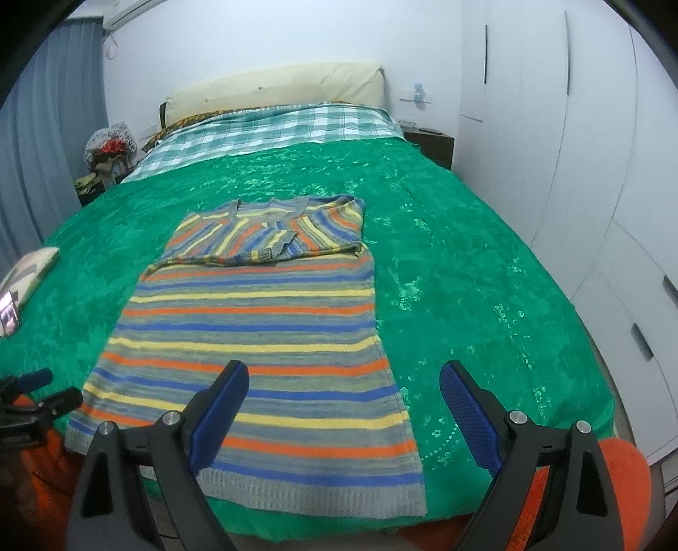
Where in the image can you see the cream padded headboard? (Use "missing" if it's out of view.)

column 275, row 89

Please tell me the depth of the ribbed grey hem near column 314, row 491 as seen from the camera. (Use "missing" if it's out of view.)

Looking through the camera, the ribbed grey hem near column 314, row 491 is about 6.1 in away.

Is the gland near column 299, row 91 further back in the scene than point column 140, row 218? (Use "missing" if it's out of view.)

missing

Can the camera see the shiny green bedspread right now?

yes

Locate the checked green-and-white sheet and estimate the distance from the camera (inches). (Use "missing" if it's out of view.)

column 270, row 127, 49.1 in

